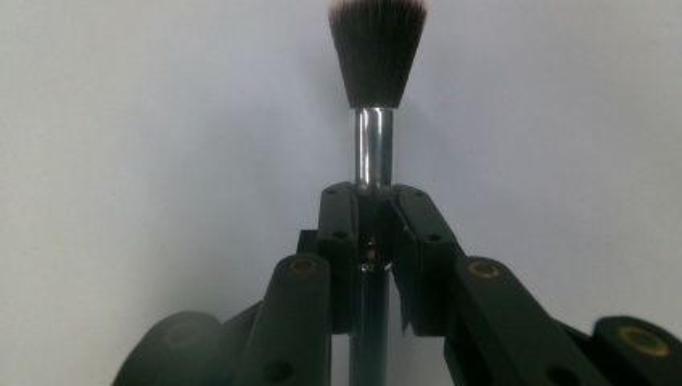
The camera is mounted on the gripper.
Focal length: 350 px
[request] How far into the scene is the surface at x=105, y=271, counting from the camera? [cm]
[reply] 14.5 centimeters
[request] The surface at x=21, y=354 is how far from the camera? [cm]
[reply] 14.8 centimeters
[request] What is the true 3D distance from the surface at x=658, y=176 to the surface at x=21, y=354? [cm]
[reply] 26.2 centimeters
